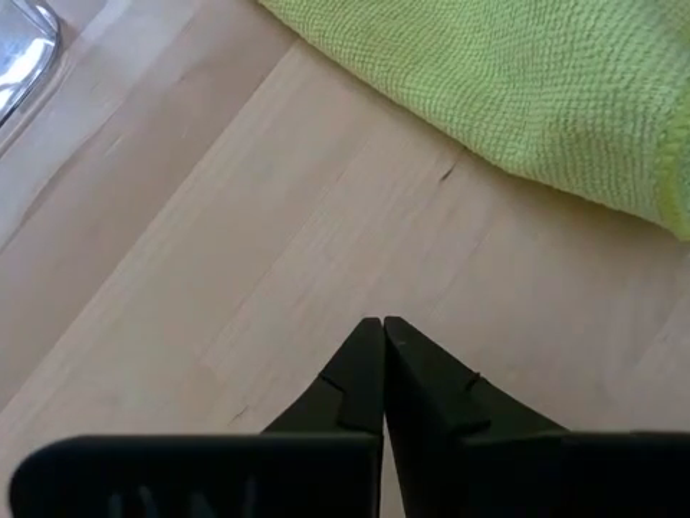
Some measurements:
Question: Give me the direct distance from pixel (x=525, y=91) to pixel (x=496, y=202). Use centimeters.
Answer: 3.0 centimeters.

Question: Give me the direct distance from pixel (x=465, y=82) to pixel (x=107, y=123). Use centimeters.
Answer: 13.2 centimeters.

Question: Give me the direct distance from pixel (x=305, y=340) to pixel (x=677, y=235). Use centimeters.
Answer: 9.7 centimeters.

